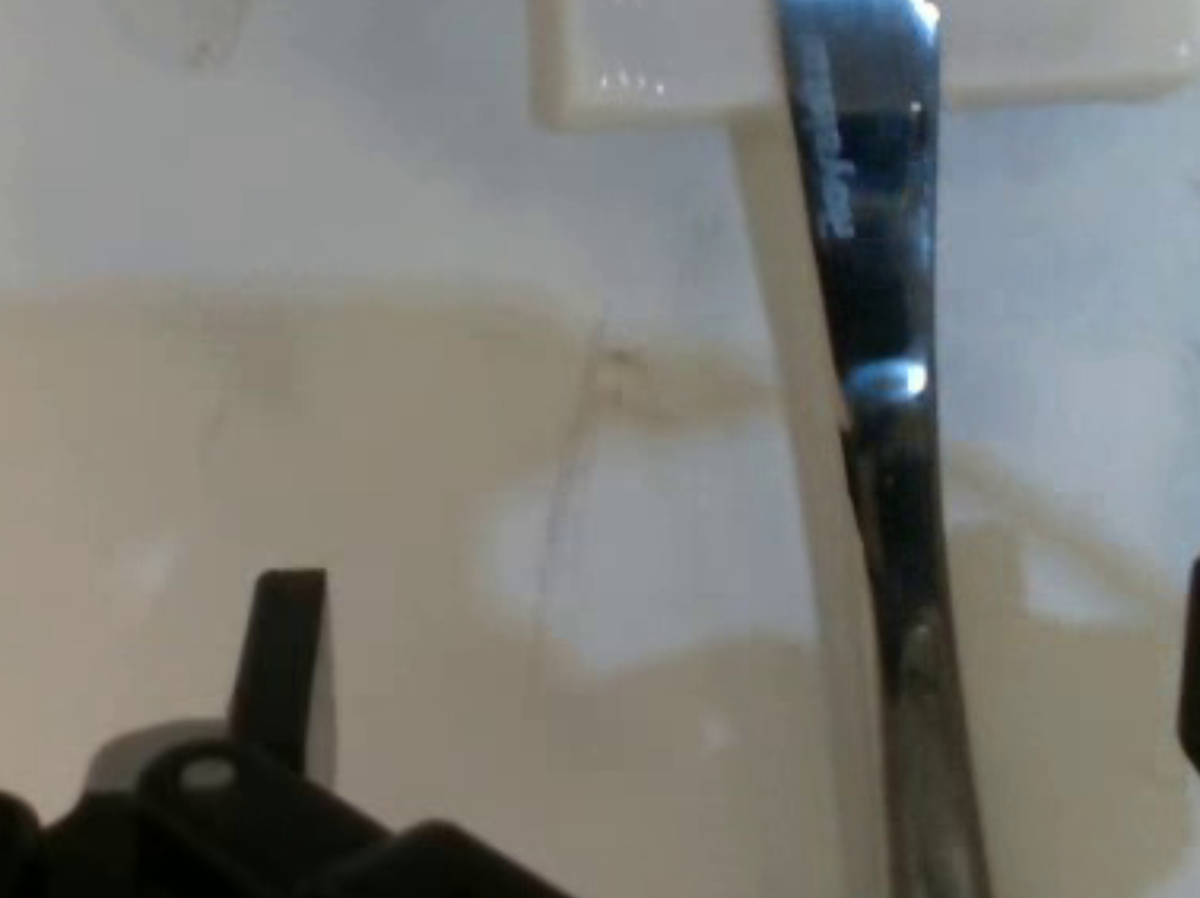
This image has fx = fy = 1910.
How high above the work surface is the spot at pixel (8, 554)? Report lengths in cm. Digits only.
0.0
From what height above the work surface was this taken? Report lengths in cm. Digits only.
24.6
